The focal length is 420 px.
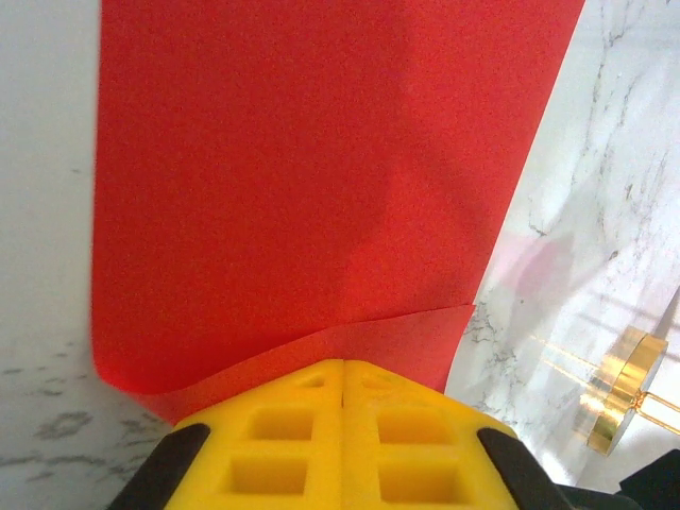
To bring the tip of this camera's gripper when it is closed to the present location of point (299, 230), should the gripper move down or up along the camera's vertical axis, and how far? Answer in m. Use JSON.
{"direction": "up", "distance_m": 0.034}

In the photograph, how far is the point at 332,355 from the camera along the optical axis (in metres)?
0.09

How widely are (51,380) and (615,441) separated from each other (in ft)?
1.91

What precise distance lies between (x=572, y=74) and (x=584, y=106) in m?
0.02

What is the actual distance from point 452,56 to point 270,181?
1.82 inches

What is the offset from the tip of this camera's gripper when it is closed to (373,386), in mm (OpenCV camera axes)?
(6, -4, -16)

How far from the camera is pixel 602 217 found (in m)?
0.19

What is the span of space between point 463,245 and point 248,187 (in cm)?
6.7

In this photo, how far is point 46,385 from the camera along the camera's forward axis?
0.05 m

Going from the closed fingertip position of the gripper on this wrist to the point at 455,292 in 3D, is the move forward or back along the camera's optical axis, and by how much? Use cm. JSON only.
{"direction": "forward", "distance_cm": 2.0}

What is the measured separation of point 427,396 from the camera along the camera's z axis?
0.07 m

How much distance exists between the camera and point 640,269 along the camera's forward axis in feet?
0.99

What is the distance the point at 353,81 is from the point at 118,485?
0.07 m

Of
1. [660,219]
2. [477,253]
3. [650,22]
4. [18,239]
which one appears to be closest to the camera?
[18,239]

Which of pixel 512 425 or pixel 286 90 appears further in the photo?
pixel 512 425

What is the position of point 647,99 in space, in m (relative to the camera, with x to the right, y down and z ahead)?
(0.127, -0.063, 0.169)

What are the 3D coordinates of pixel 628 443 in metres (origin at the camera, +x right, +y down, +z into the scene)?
(0.405, 0.266, 0.576)

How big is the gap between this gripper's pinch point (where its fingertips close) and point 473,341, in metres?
0.06

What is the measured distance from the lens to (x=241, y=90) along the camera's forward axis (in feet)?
0.19

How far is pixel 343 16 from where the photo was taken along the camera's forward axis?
0.205 ft

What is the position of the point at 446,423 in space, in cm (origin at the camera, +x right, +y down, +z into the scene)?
(1.7, 2.7, 6.6)

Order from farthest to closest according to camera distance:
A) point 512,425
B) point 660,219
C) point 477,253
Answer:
point 660,219 → point 512,425 → point 477,253

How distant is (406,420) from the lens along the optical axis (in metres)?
0.07

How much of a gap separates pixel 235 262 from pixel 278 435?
0.03m

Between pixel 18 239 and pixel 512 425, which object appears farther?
pixel 512 425

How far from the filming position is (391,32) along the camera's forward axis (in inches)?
2.74

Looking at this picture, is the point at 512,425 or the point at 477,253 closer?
the point at 477,253
